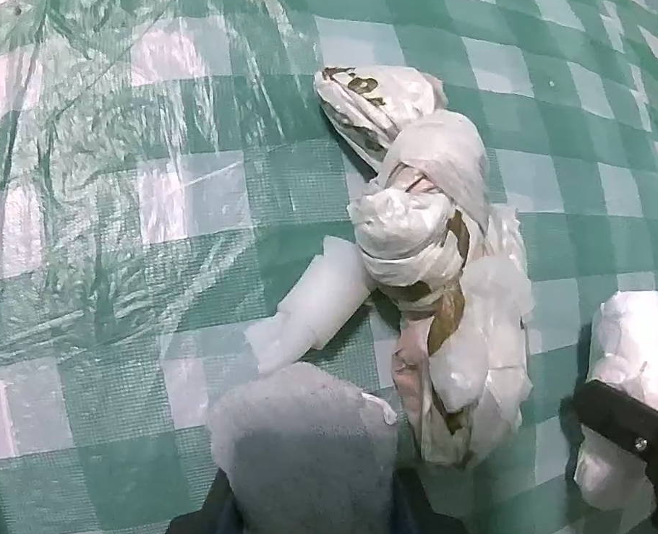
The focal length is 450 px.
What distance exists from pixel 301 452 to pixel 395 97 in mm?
109

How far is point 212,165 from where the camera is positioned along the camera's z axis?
5.58 inches

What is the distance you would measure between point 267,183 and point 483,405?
97 mm

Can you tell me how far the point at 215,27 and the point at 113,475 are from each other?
0.163m

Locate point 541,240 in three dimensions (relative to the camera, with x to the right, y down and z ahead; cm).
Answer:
(9.3, -1.5, 18.0)

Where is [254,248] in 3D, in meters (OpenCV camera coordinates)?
(-0.024, -0.006, 0.142)

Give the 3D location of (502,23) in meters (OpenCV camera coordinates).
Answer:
(0.088, -0.132, 0.195)

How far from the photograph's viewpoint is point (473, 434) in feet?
0.379

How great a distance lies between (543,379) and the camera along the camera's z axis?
0.172 meters

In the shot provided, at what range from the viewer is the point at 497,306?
0.376 feet

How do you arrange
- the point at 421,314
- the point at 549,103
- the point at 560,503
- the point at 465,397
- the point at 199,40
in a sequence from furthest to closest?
1. the point at 549,103
2. the point at 560,503
3. the point at 199,40
4. the point at 421,314
5. the point at 465,397

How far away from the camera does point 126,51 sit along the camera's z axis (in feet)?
0.451

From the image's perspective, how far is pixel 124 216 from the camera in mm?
131

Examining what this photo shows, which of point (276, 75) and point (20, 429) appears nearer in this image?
point (20, 429)

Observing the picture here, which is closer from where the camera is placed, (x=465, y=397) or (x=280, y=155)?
(x=465, y=397)

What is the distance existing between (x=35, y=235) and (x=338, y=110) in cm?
10.5

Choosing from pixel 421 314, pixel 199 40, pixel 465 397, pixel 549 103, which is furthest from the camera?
pixel 549 103

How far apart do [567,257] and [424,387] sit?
0.365ft

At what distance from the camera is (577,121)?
0.201 m

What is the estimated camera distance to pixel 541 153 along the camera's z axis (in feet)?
0.617

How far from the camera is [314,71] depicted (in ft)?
0.517

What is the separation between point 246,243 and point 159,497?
88 millimetres

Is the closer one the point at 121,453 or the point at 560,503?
the point at 121,453
